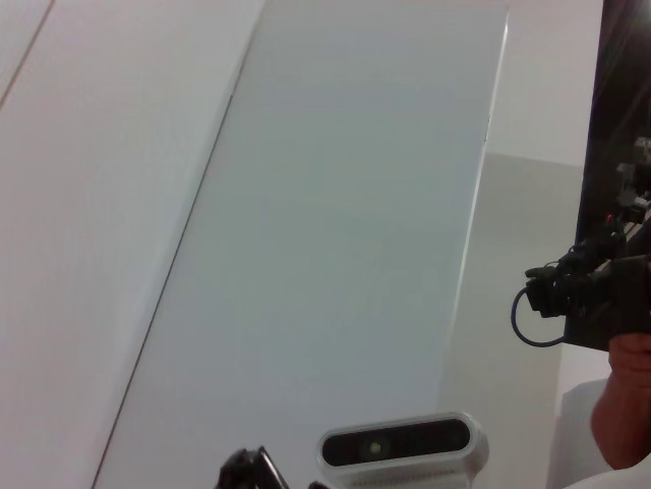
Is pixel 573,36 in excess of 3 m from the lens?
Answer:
nope
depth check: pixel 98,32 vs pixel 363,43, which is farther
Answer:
pixel 363,43
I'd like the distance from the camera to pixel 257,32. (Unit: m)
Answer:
0.919
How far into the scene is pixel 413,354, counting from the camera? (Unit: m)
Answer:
0.772
